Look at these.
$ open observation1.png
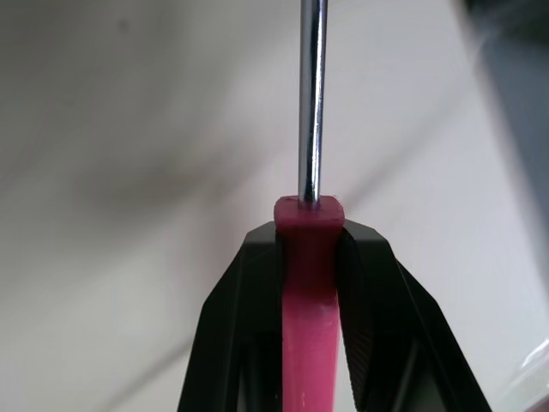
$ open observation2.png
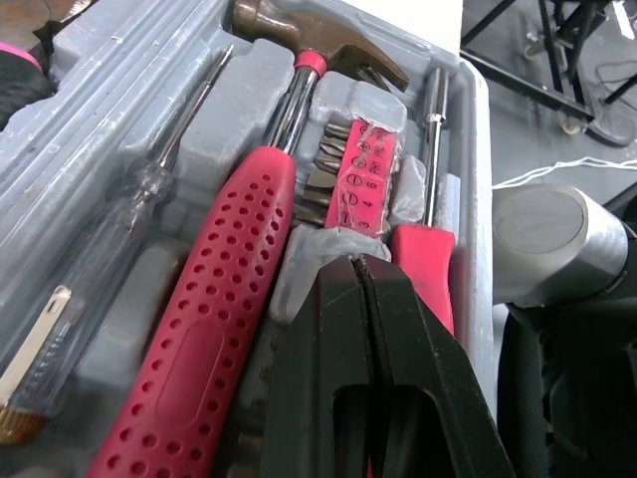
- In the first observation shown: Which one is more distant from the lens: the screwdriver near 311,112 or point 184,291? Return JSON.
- {"answer": "point 184,291"}
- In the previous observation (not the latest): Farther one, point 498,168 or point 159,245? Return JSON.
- {"answer": "point 498,168"}
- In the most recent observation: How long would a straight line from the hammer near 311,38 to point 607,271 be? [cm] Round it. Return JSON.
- {"answer_cm": 22}
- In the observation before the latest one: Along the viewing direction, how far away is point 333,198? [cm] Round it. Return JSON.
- {"answer_cm": 9}
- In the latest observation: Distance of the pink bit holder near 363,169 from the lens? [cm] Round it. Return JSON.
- {"answer_cm": 13}
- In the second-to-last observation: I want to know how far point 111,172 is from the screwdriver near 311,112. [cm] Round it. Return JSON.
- {"answer_cm": 8}
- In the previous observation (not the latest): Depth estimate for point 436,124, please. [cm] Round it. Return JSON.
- {"answer_cm": 14}
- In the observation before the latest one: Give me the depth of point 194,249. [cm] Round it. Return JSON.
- {"answer_cm": 14}
